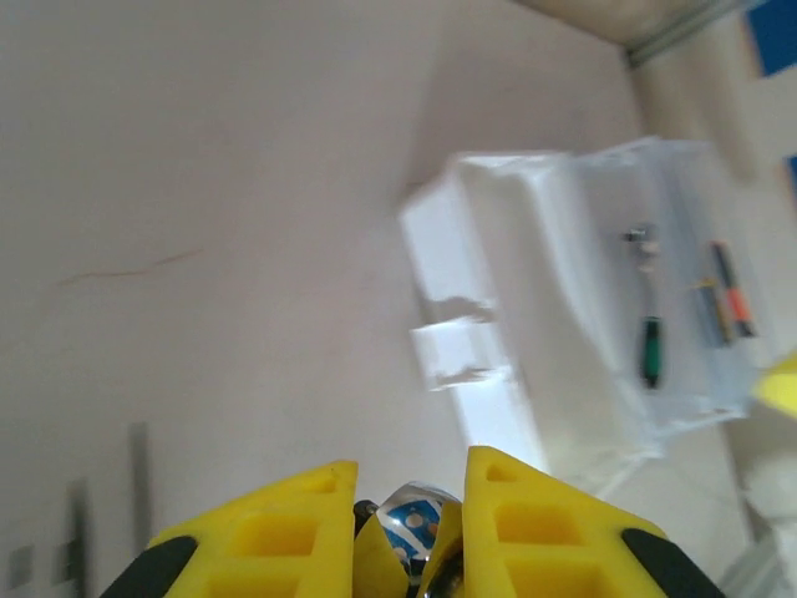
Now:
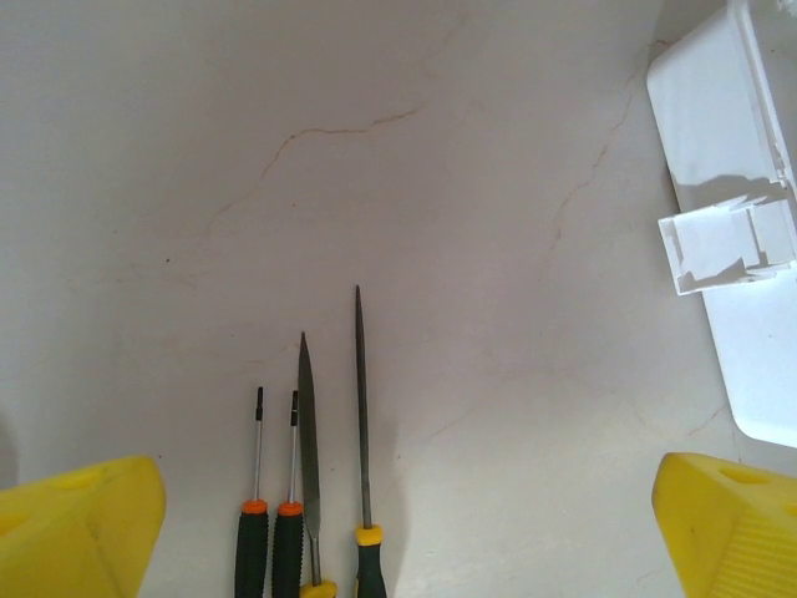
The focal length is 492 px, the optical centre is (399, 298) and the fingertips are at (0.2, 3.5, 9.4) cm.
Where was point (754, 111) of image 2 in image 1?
[469, 253]
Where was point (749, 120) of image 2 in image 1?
[467, 259]
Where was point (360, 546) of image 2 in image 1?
out of view
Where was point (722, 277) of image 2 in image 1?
[459, 377]
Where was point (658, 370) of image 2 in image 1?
[419, 458]
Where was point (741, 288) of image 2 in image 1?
[474, 386]
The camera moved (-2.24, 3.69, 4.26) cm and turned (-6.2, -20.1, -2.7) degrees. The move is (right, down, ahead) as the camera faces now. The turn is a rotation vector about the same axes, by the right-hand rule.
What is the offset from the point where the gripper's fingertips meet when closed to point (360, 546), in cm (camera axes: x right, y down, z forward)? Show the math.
In image 1: out of view, so can't triangulate
Depth by eye ≈ 22.5 cm
Right of the camera ≈ -1.8 cm
Down from the camera ≈ 11.5 cm
Offset = (right, down, depth) - fingertips = (-1.8, 11.5, 22.5) - (0.2, 3.5, 9.4) = (-2.0, 8.0, 13.1) cm
Would the fingertips close on that exact spot? no
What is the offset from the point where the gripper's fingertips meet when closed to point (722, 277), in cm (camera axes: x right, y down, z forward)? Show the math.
In image 1: (459, 377)
Lens distortion: small
Corrected for the turn = (459, 377) rotated by (6.2, 20.1, 2.7) degrees = (645, 336)
Shift in x = 645 - 722 = -77 px
Pixels from centre = 645 - 399 = 246 px
Depth = (focal length * move right - pixels from centre * move ahead) / shift = (492 * (-2.24) - 246 * 4.26) / (-77) = (-1102.08 - 1047.96) / (-77) = -2150.04 / (-77) = 27.9 cm
Right of the camera ≈ 18.6 cm
Down from the camera ≈ -1.2 cm
Offset = (right, down, depth) - fingertips = (18.6, -1.2, 27.9) - (0.2, 3.5, 9.4) = (18.4, -4.7, 18.5) cm
Would the fingertips close on that exact spot? no
